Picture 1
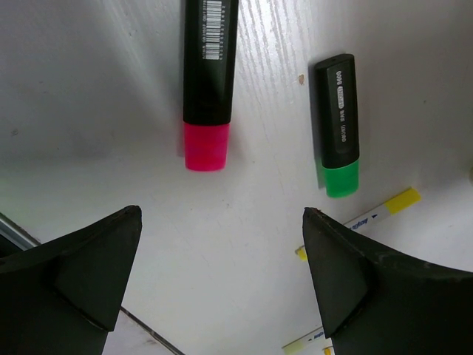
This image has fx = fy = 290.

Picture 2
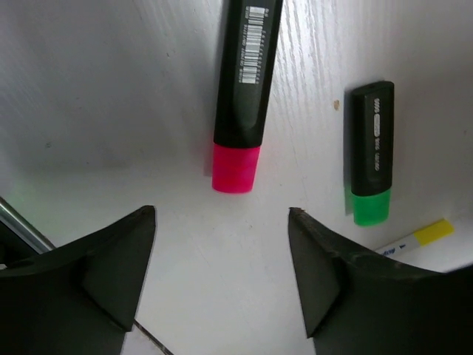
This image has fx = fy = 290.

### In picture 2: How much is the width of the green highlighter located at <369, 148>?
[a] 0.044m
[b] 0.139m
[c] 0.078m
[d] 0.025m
[d]

